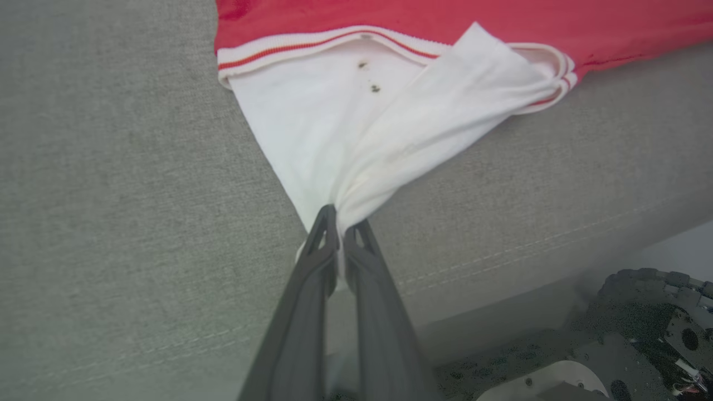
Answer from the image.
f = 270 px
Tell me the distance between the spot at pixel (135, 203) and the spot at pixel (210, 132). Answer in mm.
46 millimeters

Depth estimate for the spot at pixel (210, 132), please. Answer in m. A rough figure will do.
0.13 meters

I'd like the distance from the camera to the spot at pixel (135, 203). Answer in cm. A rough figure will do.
12 centimeters

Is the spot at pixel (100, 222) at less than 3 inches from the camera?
nope

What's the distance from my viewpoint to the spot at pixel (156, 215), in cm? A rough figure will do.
12 centimeters

